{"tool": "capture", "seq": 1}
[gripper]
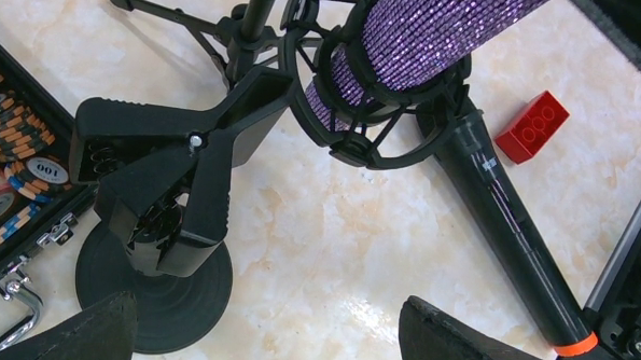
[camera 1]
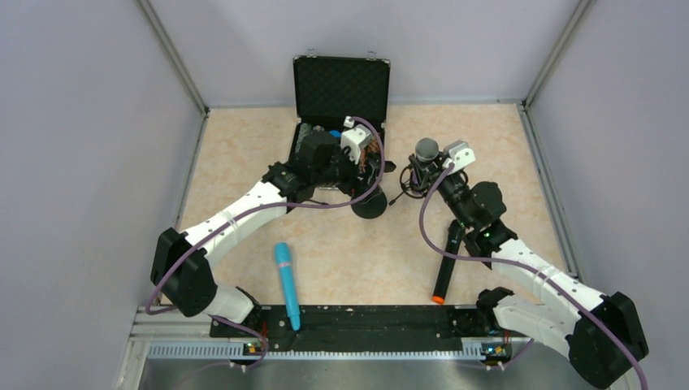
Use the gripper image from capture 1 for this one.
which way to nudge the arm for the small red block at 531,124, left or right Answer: Right.
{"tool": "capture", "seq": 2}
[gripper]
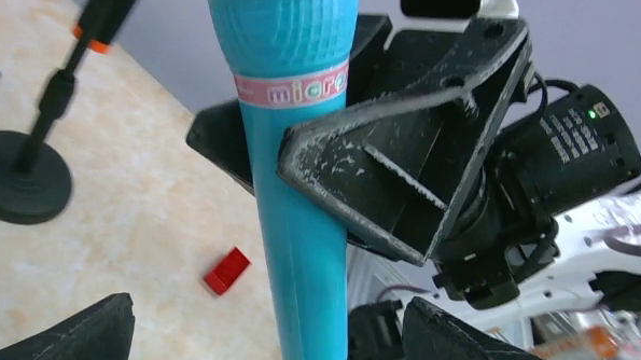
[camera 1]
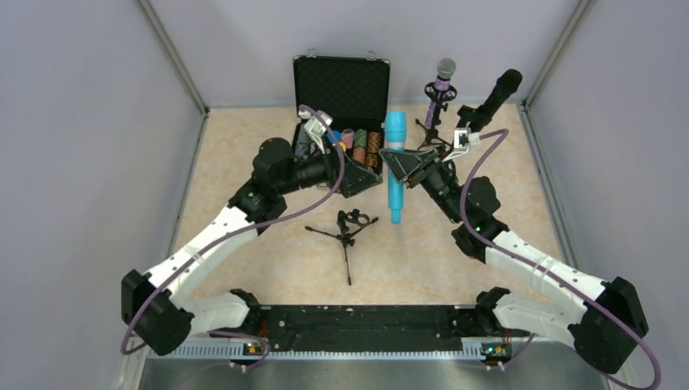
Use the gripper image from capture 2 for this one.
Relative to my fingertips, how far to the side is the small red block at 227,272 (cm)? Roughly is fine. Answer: 4 cm to the left.
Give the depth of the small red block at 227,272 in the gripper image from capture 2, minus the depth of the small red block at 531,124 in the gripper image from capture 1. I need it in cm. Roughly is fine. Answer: 17 cm.
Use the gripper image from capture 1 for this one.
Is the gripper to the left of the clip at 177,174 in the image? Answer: No.
